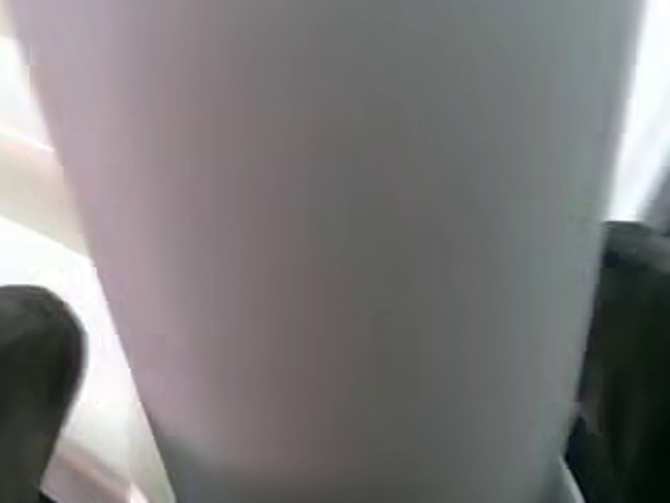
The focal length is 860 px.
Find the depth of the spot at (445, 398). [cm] 6.4cm
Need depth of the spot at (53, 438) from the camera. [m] 0.085m
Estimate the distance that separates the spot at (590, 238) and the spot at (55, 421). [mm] 53mm
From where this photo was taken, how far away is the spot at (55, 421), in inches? 3.3in
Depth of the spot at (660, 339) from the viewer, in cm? 7.6cm
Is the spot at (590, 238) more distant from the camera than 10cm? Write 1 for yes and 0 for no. 0
